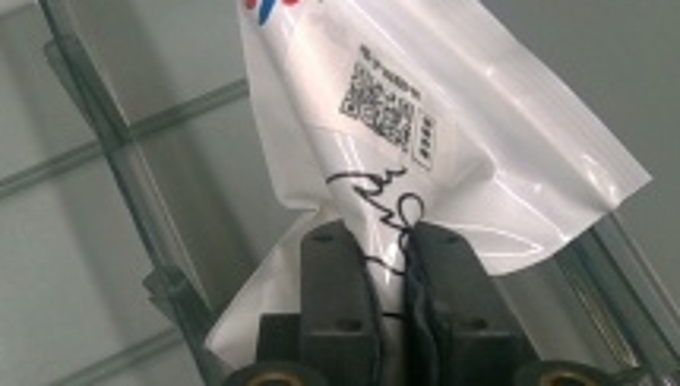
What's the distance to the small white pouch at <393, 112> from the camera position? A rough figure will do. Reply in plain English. In this image, the depth of the small white pouch at <393, 112> is roughly 8 cm.
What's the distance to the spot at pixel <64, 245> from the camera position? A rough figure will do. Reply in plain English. In this image, the depth of the spot at pixel <64, 245> is roughly 15 cm.
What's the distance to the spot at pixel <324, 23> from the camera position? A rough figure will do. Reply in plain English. In this image, the depth of the spot at pixel <324, 23> is roughly 8 cm.
